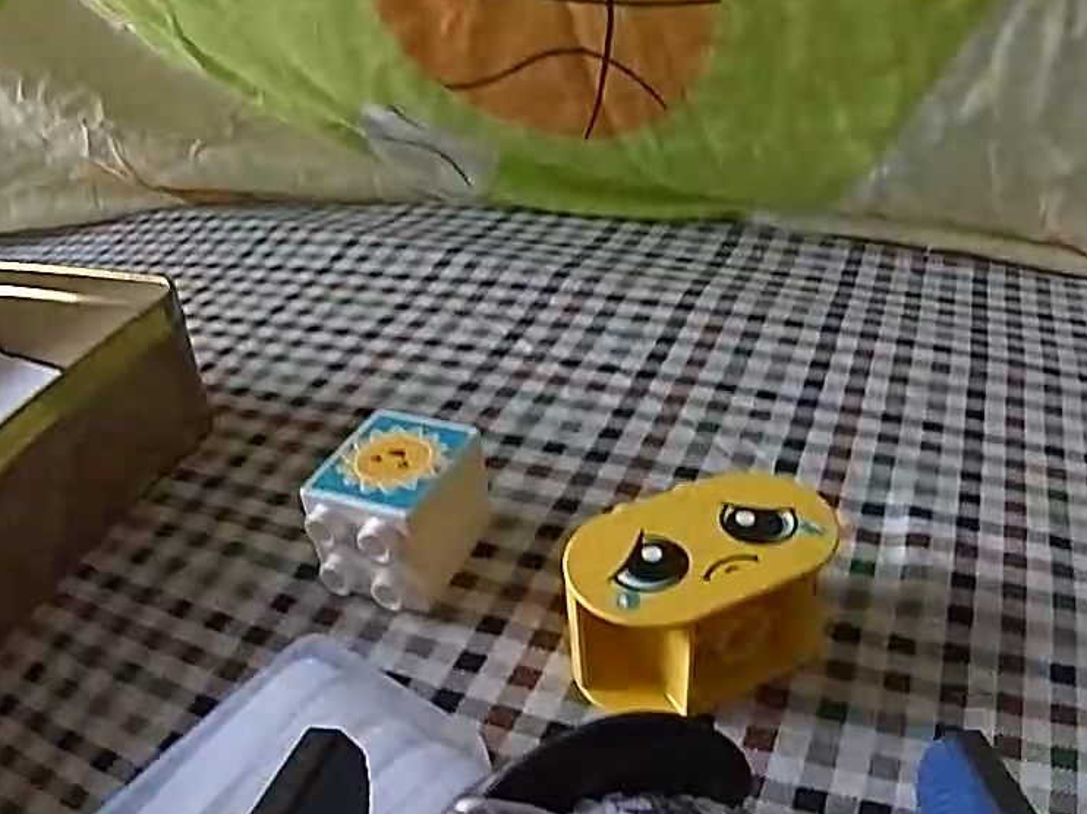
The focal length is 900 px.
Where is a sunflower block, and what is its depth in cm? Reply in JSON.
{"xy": [396, 508], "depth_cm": 20.0}
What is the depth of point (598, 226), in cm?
40.9
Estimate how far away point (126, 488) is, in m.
0.247
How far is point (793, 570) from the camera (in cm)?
18.3
